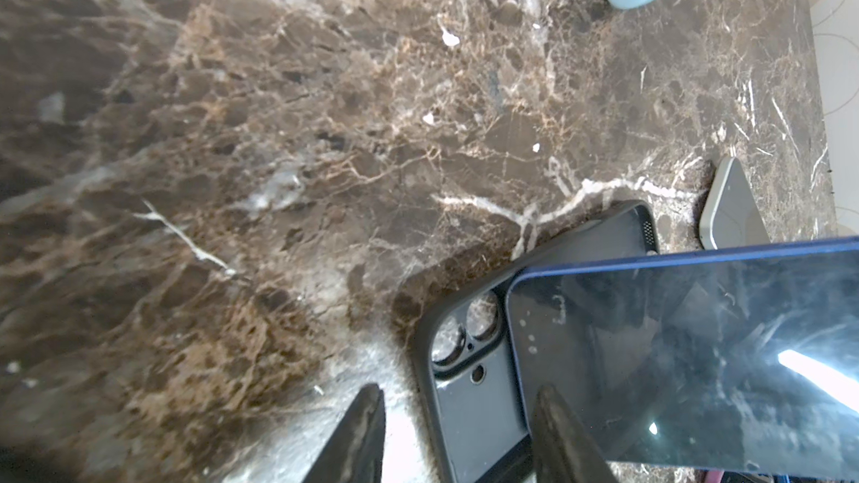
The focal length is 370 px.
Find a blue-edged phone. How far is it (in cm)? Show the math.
Location: (734, 359)
Edges: (746, 248), (746, 471)
Span in pixels = 471 - 248 = 223 px
Physical span ≈ 7.0 cm
Distance from the camera = focal length × physical span / span in pixels = 370 × 7.0 / 223 = 11.6 cm
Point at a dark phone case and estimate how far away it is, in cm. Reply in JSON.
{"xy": [475, 416], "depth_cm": 13.3}
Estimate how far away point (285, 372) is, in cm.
10.2
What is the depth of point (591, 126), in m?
0.186
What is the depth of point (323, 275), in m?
0.109
